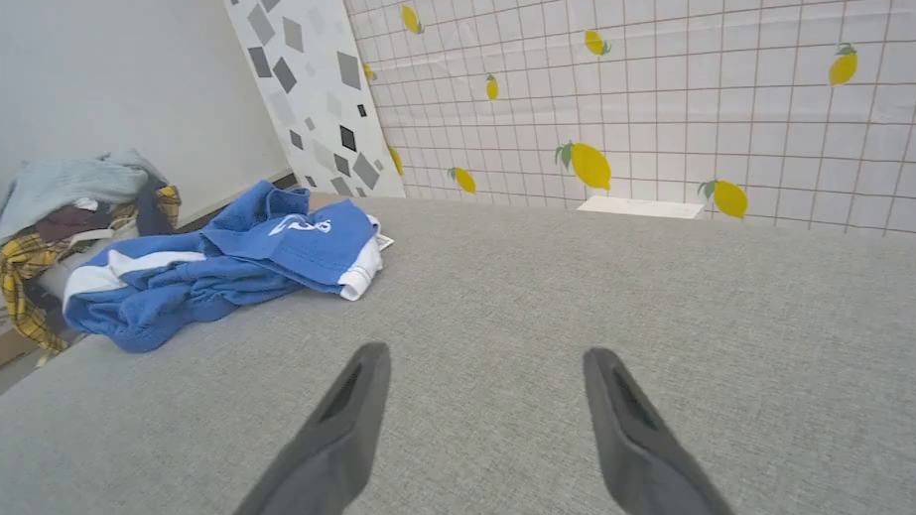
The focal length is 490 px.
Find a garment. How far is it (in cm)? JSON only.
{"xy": [162, 281], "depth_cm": 38.0}
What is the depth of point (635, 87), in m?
0.806
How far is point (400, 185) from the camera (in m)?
1.325
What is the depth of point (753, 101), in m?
0.713
